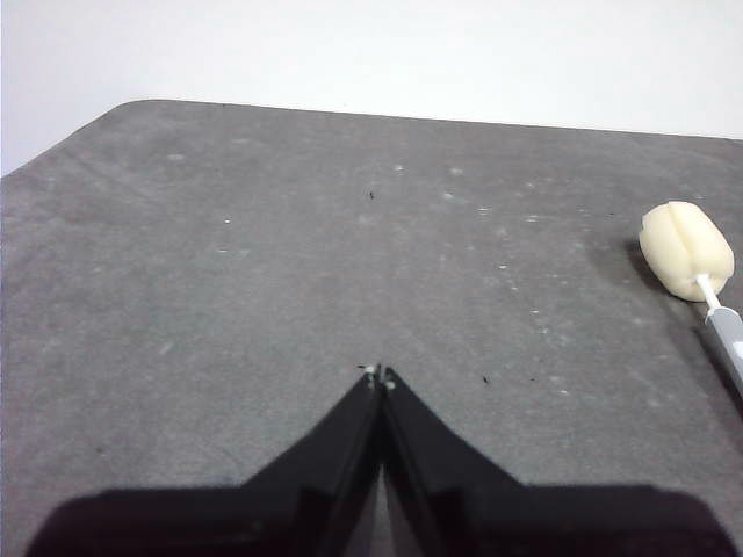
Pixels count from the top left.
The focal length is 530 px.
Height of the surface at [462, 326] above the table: 0.0 in
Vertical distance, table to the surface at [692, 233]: 1.7 in
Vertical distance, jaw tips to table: 4.4 in
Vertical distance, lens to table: 8.1 in
